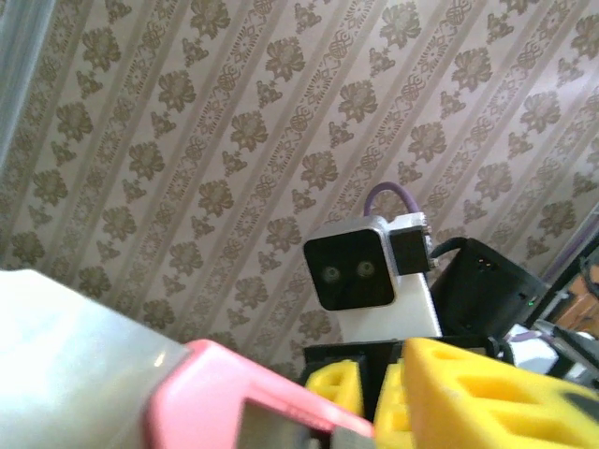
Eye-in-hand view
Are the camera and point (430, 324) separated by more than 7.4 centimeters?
Yes

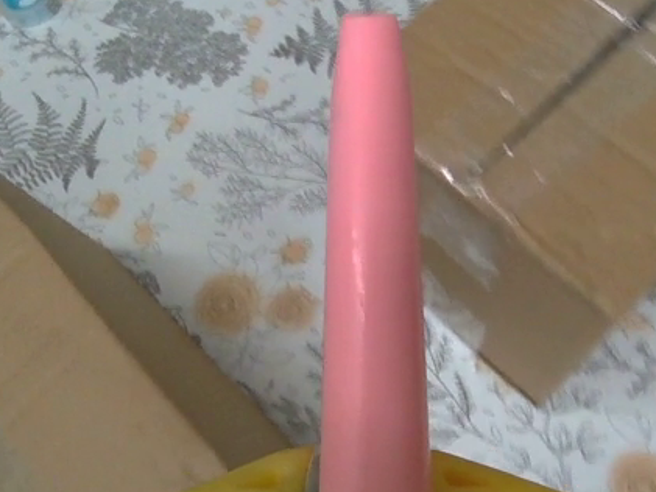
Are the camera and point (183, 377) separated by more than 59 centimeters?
No

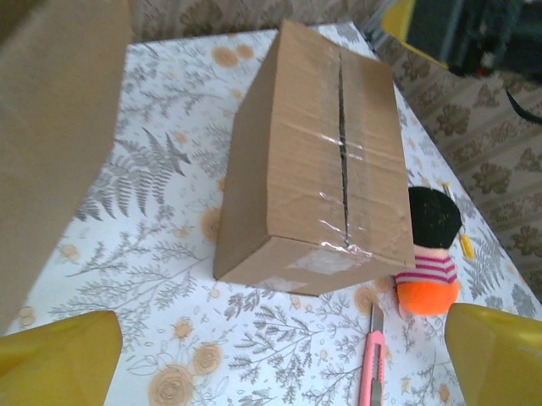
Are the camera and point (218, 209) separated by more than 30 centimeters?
Yes

